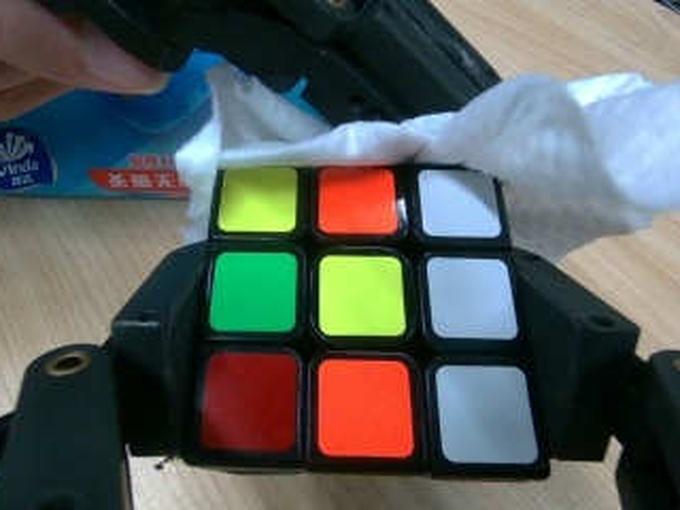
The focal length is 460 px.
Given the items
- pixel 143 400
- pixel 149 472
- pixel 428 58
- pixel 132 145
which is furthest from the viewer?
pixel 132 145

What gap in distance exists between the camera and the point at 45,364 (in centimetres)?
5.8

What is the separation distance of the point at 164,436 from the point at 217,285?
24 millimetres

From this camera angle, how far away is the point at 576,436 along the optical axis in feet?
0.216

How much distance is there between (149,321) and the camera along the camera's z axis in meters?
0.058

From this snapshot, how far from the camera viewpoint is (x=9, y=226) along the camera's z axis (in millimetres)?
194

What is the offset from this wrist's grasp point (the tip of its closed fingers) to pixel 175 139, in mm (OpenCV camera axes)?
(-64, -51, 61)

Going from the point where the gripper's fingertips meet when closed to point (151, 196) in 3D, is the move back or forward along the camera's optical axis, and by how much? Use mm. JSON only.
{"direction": "forward", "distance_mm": 87}

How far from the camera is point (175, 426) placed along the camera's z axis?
0.063 meters

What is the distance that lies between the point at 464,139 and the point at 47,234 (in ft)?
0.613

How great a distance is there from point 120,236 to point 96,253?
12 millimetres

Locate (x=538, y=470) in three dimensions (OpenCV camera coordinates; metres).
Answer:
(0.027, 0.029, 0.065)

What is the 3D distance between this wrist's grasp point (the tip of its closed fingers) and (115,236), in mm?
131

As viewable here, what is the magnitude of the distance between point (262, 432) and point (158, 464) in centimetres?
11.1

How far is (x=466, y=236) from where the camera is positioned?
0.267 feet

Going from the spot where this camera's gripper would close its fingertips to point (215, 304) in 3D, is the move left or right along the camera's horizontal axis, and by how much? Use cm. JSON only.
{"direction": "left", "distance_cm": 2.0}

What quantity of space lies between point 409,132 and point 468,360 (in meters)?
0.044

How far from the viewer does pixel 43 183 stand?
0.185m

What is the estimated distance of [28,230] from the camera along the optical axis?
0.194m

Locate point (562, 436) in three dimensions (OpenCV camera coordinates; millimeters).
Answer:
(30, 25, 66)

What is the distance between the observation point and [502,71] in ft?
0.954

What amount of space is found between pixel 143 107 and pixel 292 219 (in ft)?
0.394

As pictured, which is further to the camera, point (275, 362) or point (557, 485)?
point (557, 485)

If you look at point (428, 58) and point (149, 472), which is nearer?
point (428, 58)

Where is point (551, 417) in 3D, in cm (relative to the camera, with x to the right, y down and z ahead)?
(3.0, 2.3, 6.7)

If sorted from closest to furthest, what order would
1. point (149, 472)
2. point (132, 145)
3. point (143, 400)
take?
1. point (143, 400)
2. point (149, 472)
3. point (132, 145)

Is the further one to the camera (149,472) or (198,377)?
(149,472)
